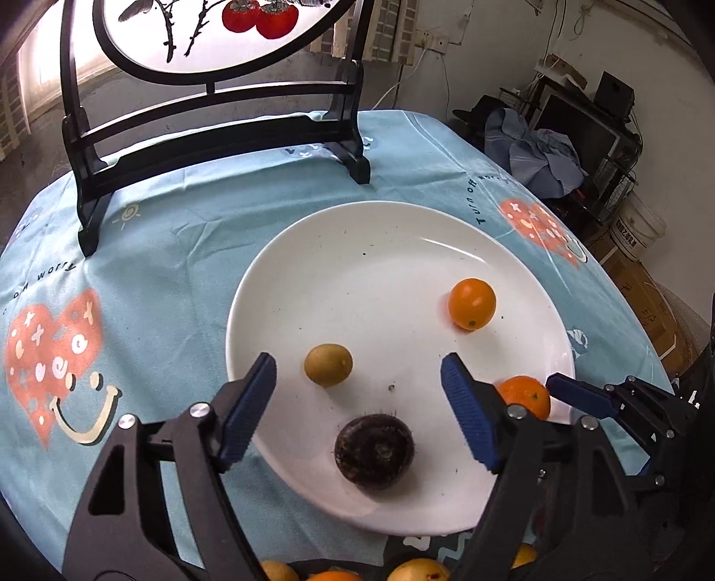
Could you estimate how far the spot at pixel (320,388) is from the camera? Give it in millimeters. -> Approximately 158 millimeters
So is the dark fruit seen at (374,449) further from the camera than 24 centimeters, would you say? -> No
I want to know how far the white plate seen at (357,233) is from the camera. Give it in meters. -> Approximately 0.235 meters
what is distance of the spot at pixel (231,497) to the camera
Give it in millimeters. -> Approximately 109 millimeters
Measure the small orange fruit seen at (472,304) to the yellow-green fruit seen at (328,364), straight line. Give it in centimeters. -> Approximately 11.0 centimeters
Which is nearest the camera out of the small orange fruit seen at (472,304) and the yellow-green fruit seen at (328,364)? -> The yellow-green fruit
